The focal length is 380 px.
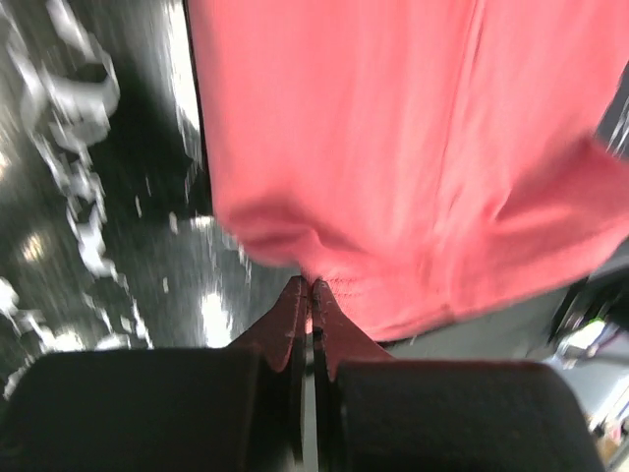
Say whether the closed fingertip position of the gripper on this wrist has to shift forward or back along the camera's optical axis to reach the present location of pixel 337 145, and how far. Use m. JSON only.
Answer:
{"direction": "forward", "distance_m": 0.022}

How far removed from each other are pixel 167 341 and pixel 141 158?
90mm

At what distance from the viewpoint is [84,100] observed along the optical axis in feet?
0.396

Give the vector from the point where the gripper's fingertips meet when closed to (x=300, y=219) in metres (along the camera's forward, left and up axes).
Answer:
(0.029, 0.005, 0.028)

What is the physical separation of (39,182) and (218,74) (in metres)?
0.070

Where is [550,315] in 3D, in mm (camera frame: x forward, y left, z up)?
(381, -236, -76)

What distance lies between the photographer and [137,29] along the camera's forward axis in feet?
0.387

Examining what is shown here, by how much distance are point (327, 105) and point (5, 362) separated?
0.165m

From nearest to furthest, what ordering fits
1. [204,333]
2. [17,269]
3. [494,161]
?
[17,269] → [204,333] → [494,161]

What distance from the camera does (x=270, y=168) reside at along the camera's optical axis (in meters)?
0.159

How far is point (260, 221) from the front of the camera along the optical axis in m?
0.167

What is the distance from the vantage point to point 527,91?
0.207 meters

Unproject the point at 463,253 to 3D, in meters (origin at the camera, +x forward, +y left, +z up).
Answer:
(0.239, -0.092, -0.009)

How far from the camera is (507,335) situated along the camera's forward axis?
356 mm

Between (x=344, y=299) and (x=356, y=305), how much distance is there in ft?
0.037

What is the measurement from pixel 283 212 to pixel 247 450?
0.142 metres

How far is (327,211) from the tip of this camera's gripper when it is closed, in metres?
0.049

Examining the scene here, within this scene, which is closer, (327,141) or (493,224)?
(327,141)

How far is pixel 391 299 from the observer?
224 millimetres

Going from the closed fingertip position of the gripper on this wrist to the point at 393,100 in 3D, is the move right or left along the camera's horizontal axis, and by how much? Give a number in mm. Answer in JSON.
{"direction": "right", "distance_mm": 37}

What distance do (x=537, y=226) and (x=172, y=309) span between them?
21.5 cm

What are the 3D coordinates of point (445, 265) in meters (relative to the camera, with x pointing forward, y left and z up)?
(0.239, -0.081, -0.016)

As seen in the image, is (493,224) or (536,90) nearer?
(536,90)

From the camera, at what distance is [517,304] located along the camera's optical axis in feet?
1.094

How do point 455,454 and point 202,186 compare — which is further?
point 202,186

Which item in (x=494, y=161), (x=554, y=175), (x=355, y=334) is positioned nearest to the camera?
(x=355, y=334)

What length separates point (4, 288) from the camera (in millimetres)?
137
